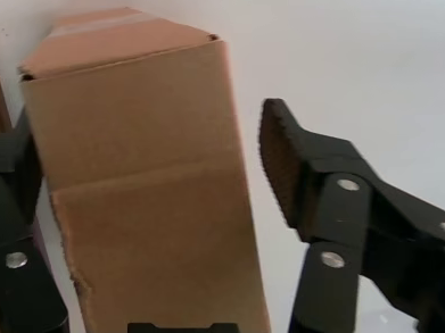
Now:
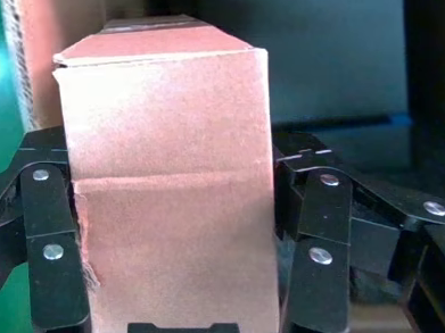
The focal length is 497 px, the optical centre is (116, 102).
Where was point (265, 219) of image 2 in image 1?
moved
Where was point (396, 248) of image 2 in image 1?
on the gripper
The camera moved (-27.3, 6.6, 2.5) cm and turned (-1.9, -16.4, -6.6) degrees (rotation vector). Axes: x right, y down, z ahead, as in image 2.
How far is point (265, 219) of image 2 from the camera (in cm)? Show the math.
Same point in image 1: it moved, so can't triangulate
Depth by eye: about 12.9 cm
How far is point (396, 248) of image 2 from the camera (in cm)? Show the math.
Same point in image 1: it moves with the camera, so can't triangulate
Depth by eye: about 11.2 cm
